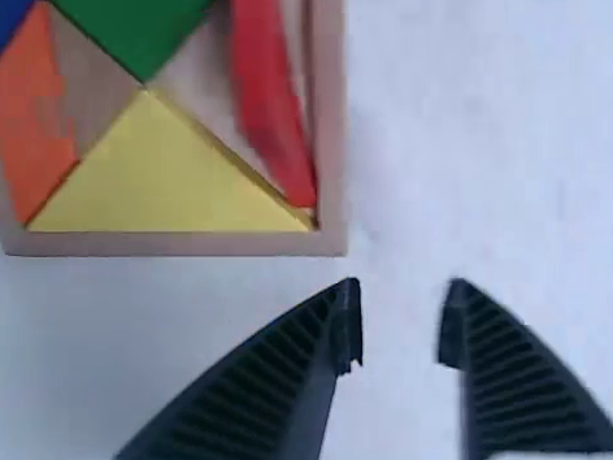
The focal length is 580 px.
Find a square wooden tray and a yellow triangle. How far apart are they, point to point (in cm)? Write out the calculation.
Square wooden tray: at (329, 66), depth ≈ 17.6 cm
Yellow triangle: at (164, 176), depth ≈ 19.0 cm
Gap across the image ≈ 6.4 cm
Depth gap = 19.0 - 17.6 = 1.4 cm
Straight-line distance = sqrt(gap across the image^2 + depth gap^2) = sqrt(6.4^2 + 1.4^2) = 6.6 cm
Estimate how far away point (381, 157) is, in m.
0.19
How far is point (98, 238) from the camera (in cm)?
20.4
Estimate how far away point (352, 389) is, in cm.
23.2
